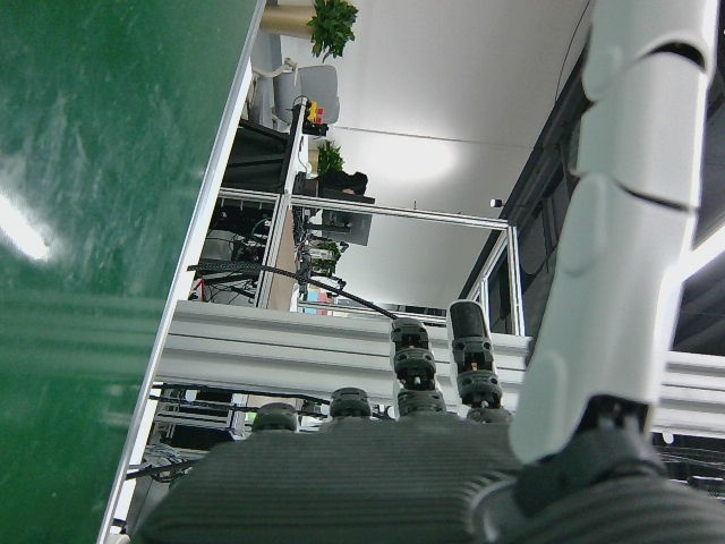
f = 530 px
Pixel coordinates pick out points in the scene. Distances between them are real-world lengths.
<question>The point at <658, 240> is how far from the point at <71, 309>?</question>
<answer>18.2 centimeters</answer>
<question>how much farther is the point at <681, 53> compared to the point at <240, 511></question>
<answer>2.3 centimeters</answer>
<question>Depth order question: does the point at <658, 240> come after the point at <71, 309> going away from the camera? Write 1 for yes and 0 for no.</question>
<answer>0</answer>
<question>I'd like the distance from the camera to the point at <684, 49>.</question>
<answer>11.4 centimeters</answer>
<question>When you look at this picture and think about how far things are from the camera, which would you say is nearer, the point at <342, 380> or the point at <91, 185>?</question>
<answer>The point at <91, 185></answer>
<question>The point at <91, 185> from the point at <681, 53>, distance?</question>
<answer>18.0 centimeters</answer>
<question>Please compute the straight-line distance between the point at <342, 380> and the point at <240, 511>.</question>
<answer>31.3 centimeters</answer>
